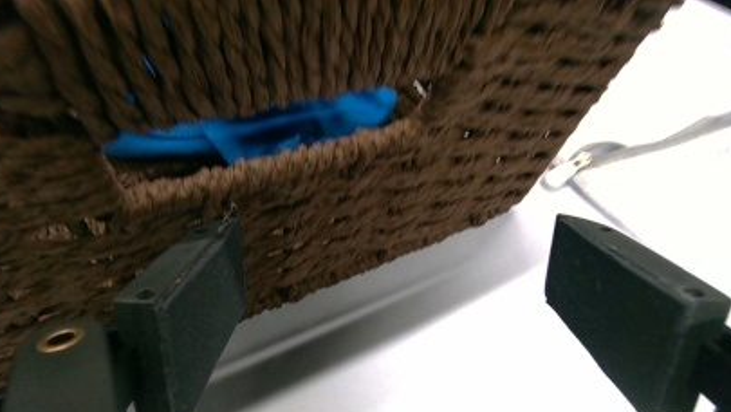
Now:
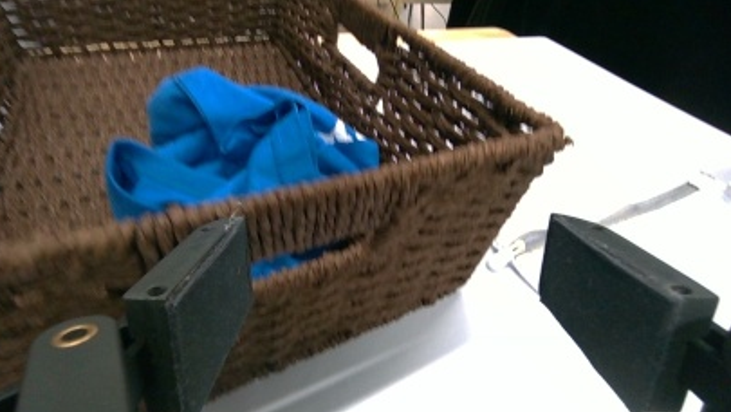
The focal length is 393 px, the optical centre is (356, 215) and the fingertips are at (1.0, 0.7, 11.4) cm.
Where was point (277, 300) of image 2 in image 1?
[290, 191]
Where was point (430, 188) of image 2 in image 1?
[525, 10]
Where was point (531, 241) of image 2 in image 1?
[598, 153]
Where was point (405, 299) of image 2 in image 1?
[452, 212]
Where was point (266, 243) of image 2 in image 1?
[278, 70]
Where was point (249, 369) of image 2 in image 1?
[256, 295]
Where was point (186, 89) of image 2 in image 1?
out of view
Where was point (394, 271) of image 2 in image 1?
[445, 168]
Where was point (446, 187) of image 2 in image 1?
[544, 15]
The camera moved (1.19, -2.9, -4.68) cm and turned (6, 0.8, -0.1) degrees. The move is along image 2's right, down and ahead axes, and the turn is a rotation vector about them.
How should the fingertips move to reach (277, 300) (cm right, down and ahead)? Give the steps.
Same point in image 1: (290, 191)
Lens distortion: small
Without the rotation = (290, 191) rotated by (-6, -0.8, 0.1) degrees = (284, 232)
Disparity in y = 232 - 300 = -68 px
Pixels from centre = 232 - 215 = 17 px
Depth = (focal length · move down - pixels from centre · move ahead) / disparity = (393 · (-2.9) - 17 · (-4.68)) / (-68) = (-1139.7 - (-79.56)) / (-68) = -1060.14 / (-68) = 15.6 cm
Right of the camera = (x - centre x) · depth / focal length = (277 - 356) · 15.6 / 393 = -3.1 cm
Down from the camera = (y - centre y) · depth / focal length = (300 - 215) · 15.6 / 393 = 3.4 cm
From the fingertips = (right, down, depth) - fingertips = (-3.1, 3.4, 15.6) - (1.0, 0.7, 11.4) = (-4.1, 2.7, 4.2) cm
Between the fingers? no
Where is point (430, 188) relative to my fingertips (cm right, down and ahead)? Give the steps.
Same point in image 1: (525, 10)
Lens distortion: small
Without the rotation = (525, 10) rotated by (-6, -0.8, 0.1) degrees = (511, 61)
Disparity in y = 61 - 188 = -127 px
Pixels from centre = 61 - 215 = -154 px
Depth = (focal length · move down - pixels from centre · move ahead) / disparity = (393 · (-2.9) - (-154) · (-4.68)) / (-127) = (-1139.7 - 720.72) / (-127) = -1860.42 / (-127) = 14.6 cm
Right of the camera = (x - centre x) · depth / focal length = (430 - 356) · 14.6 / 393 = 2.7 cm
Down from the camera = (y - centre y) · depth / focal length = (188 - 215) · 14.6 / 393 = -1.0 cm
From the fingertips = (right, down, depth) - fingertips = (2.7, -1.0, 14.6) - (1.0, 0.7, 11.4) = (1.7, -1.7, 3.2) cm
Between the fingers? no
